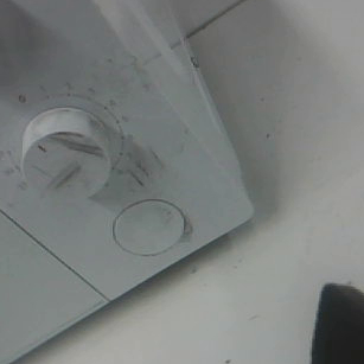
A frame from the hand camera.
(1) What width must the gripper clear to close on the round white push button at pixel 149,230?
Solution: 3.5 cm.
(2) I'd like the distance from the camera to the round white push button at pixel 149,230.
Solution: 28.9 cm.
